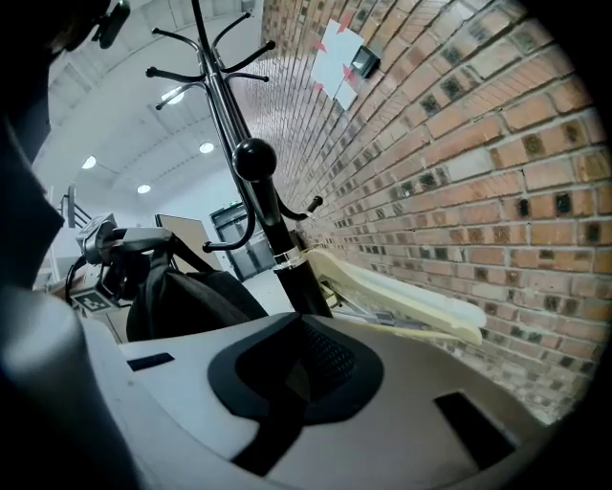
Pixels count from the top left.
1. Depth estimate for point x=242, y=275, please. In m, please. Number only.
5.408
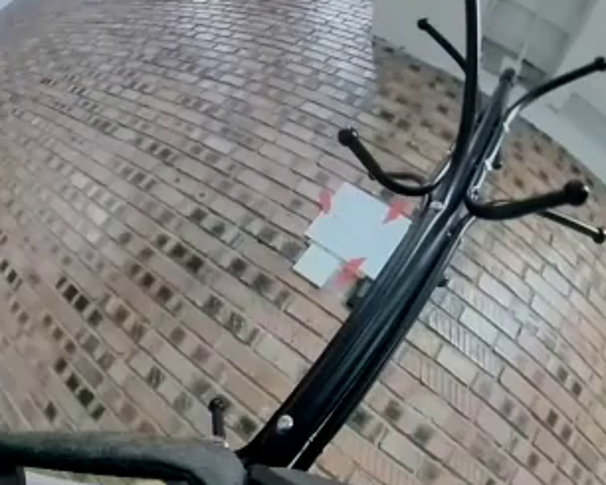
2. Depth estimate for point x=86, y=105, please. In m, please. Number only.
1.090
